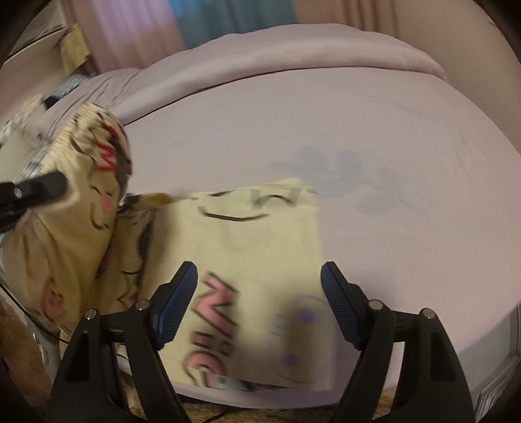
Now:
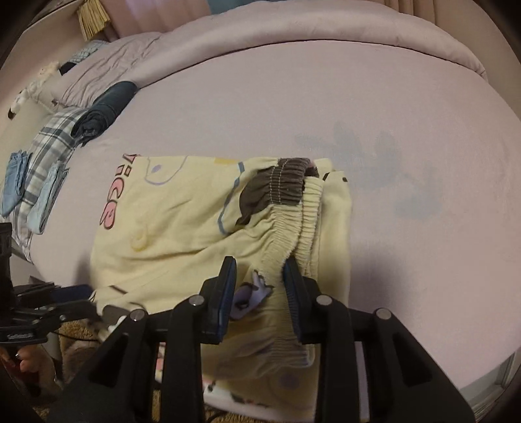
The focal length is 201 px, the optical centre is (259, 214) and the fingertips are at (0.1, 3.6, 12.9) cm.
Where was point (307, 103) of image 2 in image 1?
[276, 134]
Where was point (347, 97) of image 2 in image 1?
[311, 124]
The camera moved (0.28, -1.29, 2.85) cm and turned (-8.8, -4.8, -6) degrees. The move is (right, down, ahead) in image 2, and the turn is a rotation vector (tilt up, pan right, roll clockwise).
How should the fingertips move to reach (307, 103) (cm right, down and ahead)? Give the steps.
Same point in image 1: (276, 134)
Lens distortion: too large to triangulate
Depth by eye: about 19.2 cm
Right of the camera: about 5.3 cm
Down from the camera: about -12.2 cm
From the fingertips = (right, down, depth) - fingertips = (5.3, -12.2, 19.2) - (0.1, 3.6, 12.9) = (5.2, -15.8, 6.3) cm
If I closed now, would that point be between the fingertips? no
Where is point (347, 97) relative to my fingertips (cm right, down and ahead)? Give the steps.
Same point in image 1: (311, 124)
Lens distortion: too large to triangulate
Depth by eye: about 18.1 cm
Right of the camera: about 9.9 cm
Down from the camera: about -13.1 cm
From the fingertips = (right, down, depth) - fingertips = (9.9, -13.1, 18.1) - (0.1, 3.6, 12.9) = (9.8, -16.7, 5.2) cm
If I closed now, would that point be between the fingertips? no
